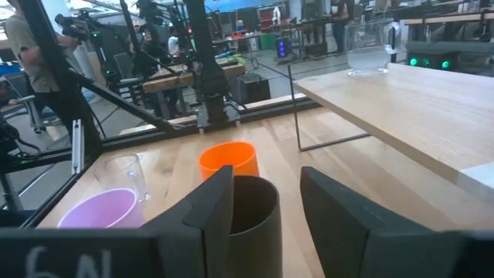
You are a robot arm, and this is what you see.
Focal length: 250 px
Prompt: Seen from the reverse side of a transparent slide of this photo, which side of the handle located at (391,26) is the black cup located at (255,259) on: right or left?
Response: right

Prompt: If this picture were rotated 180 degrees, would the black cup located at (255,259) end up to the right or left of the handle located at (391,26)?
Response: right

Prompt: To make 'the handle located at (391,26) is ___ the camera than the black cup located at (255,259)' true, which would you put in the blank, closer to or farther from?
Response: farther from

